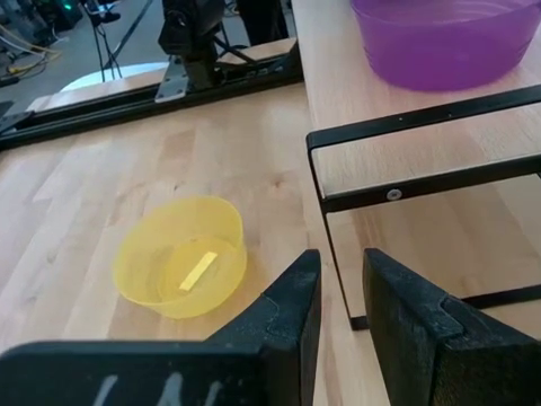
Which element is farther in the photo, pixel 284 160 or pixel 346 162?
pixel 284 160

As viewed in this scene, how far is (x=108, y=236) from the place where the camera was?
1.407ft

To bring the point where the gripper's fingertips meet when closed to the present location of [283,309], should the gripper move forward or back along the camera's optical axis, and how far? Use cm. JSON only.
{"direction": "back", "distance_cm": 3.9}

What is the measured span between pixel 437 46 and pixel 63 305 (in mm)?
391

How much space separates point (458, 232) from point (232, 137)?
1.039 feet

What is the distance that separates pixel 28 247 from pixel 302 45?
1.270 ft

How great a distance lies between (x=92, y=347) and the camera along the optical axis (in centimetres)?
3.7

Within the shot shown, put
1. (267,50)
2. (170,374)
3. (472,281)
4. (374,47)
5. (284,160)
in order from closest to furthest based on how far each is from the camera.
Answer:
(170,374), (374,47), (472,281), (284,160), (267,50)

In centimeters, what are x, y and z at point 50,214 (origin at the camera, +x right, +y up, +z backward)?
(-27.6, -1.5, -48.8)

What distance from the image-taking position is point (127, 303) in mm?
354

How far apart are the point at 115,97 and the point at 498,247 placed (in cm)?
60.9

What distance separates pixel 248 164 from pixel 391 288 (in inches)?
15.31

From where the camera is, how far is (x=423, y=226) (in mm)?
324

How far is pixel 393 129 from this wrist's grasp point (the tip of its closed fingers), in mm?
76

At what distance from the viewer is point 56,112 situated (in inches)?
25.89

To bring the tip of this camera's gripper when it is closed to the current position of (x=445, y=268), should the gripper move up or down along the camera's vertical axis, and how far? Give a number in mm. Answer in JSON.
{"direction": "down", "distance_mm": 35}

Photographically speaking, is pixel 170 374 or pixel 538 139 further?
pixel 538 139

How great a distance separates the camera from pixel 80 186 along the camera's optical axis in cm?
51.5

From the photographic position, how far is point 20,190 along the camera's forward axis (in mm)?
548

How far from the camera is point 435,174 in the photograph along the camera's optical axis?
0.555 ft

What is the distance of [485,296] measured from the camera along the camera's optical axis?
0.869 ft

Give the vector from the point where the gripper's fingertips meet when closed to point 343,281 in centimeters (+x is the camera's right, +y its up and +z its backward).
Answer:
(4.1, -4.7, -20.0)

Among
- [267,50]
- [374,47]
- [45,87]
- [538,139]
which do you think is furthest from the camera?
[45,87]

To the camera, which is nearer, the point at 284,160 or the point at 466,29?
the point at 466,29

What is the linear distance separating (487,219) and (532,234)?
0.037m

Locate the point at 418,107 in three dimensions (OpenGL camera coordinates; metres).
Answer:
(0.087, 0.056, -0.206)

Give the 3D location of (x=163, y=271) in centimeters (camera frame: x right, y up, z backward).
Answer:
(-10.2, -6.6, -36.5)
